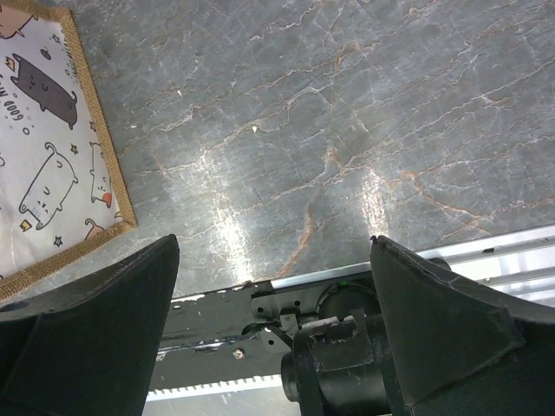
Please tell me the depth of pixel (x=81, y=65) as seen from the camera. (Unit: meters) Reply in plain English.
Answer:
Pixel (x=81, y=65) has a depth from the camera of 0.324 m.
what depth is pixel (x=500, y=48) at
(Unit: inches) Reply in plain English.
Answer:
Pixel (x=500, y=48) sits 10.7 in from the camera.
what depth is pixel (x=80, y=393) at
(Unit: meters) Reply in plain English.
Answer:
Looking through the camera, pixel (x=80, y=393) is about 0.080 m away.
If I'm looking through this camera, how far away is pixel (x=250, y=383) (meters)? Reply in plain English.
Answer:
Along the camera's viewing axis, pixel (x=250, y=383) is 0.389 m out.
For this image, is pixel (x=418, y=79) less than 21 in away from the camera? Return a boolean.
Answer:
true
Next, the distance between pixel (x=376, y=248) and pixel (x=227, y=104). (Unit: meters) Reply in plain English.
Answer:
The Euclidean distance from pixel (x=376, y=248) to pixel (x=227, y=104) measures 0.227 m.
